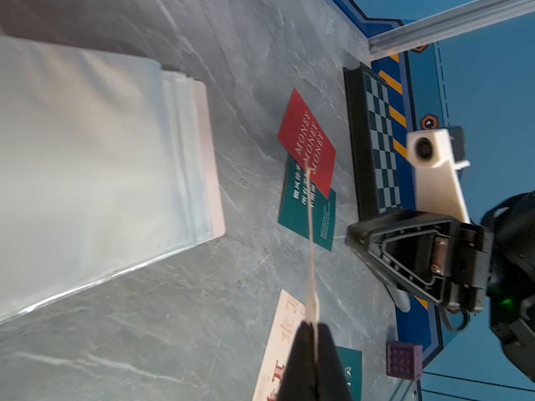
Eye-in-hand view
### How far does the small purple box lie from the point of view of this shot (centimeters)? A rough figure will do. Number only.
63

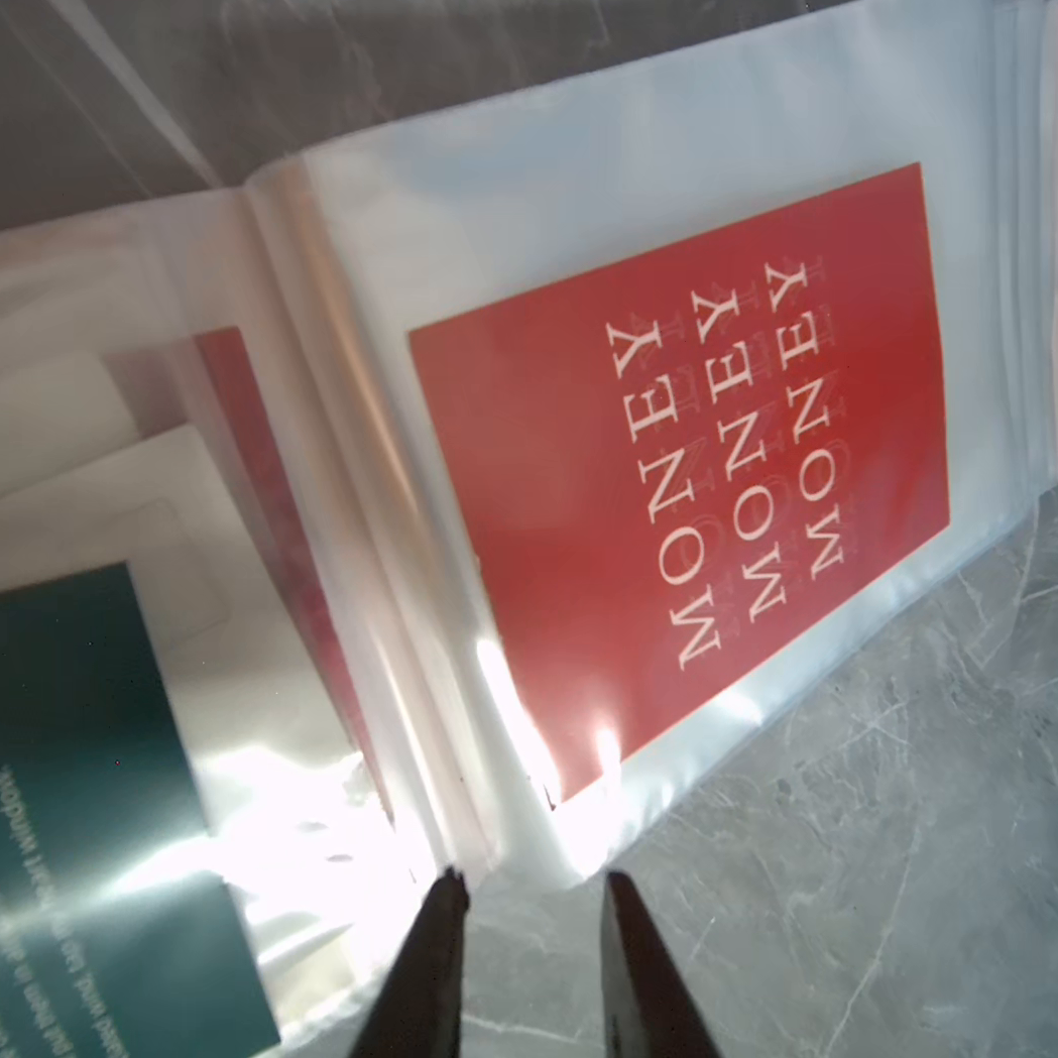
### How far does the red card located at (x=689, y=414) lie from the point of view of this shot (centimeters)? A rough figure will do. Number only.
14

